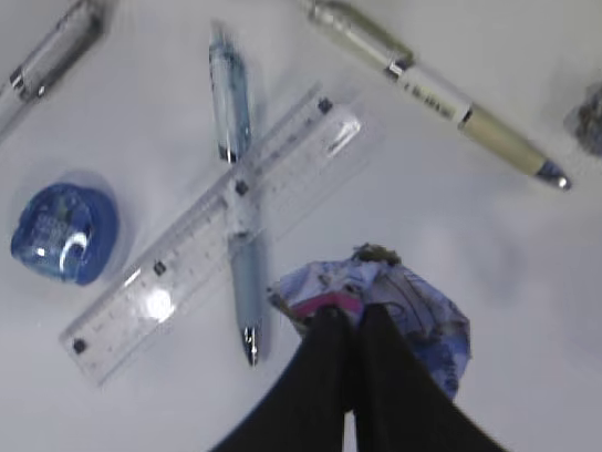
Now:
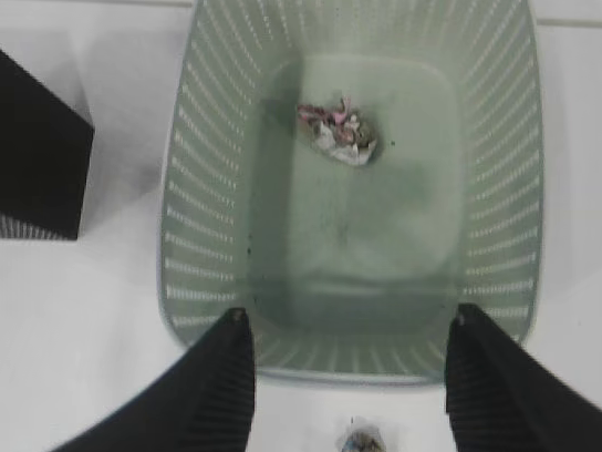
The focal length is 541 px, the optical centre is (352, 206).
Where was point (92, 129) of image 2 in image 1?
out of view
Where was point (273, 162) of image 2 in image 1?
out of view
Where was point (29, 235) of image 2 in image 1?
out of view
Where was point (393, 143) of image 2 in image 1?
out of view
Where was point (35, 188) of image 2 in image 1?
out of view
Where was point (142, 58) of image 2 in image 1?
out of view
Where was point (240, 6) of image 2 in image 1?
out of view
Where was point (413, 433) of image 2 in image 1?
out of view
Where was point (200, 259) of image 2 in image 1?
out of view
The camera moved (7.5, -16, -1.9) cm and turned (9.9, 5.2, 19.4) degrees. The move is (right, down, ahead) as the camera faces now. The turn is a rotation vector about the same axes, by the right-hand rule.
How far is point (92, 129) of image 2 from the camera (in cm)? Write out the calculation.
Match in image 1: out of view, so can't triangulate
Estimated depth ≈ 32.2 cm
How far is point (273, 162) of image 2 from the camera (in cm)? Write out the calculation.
Match in image 1: out of view, so can't triangulate
Estimated depth ≈ 31.4 cm
